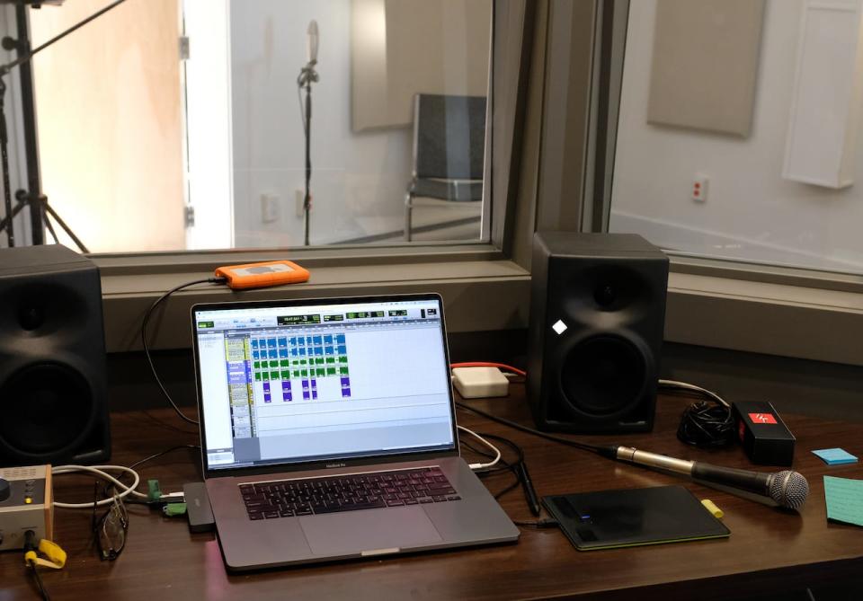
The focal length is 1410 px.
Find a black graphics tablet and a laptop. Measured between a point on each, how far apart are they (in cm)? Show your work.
Black graphics tablet: at (634, 517), depth: about 174.5 cm
Laptop: at (334, 431), depth: about 182.0 cm
Offset across the image: about 38.8 cm
Depth offset = 182.0 - 174.5 = 7.5 cm
Total distance = sqrt(offset across the image^2 + depth offset^2) = sqrt(38.8^2 + 7.5^2) = 39.5 cm
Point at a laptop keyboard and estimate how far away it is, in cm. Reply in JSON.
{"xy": [346, 492], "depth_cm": 175.6}
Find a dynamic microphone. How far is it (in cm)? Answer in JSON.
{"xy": [727, 477], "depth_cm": 181.2}
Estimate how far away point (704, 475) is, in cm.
182.7
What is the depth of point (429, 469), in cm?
182.3
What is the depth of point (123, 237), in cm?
224.5
